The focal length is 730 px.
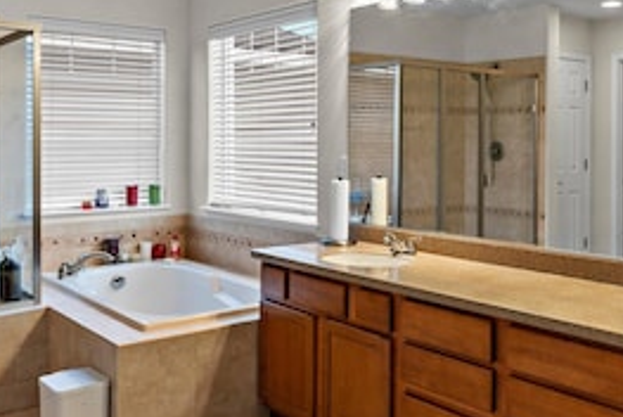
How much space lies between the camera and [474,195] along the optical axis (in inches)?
123

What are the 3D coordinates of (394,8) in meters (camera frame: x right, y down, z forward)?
(0.40, -0.96, 3.42)

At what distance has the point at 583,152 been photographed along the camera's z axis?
2.64 metres

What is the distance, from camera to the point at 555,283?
2.62 meters

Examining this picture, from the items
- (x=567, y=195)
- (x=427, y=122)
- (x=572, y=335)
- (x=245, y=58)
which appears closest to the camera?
(x=572, y=335)

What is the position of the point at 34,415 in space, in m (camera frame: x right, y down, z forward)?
(-1.38, 1.02, 3.83)

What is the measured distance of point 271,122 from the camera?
4.38m

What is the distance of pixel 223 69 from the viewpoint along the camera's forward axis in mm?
4823

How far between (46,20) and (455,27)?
2691mm

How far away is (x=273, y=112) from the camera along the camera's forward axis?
14.3ft

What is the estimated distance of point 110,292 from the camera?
4485 millimetres

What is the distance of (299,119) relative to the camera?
13.6ft

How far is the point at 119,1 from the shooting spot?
478cm

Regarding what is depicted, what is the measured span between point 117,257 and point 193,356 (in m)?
1.60

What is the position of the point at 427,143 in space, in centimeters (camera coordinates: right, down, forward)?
(54, -31, 335)

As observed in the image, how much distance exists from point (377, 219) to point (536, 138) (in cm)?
102

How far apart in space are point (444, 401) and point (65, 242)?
2956 mm

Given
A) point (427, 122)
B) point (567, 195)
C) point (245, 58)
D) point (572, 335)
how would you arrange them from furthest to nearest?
point (245, 58) → point (427, 122) → point (567, 195) → point (572, 335)

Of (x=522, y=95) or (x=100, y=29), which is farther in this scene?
(x=100, y=29)

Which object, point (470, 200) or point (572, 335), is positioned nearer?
point (572, 335)

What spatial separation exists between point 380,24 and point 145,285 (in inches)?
88.5

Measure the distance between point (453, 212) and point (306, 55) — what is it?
53.4 inches
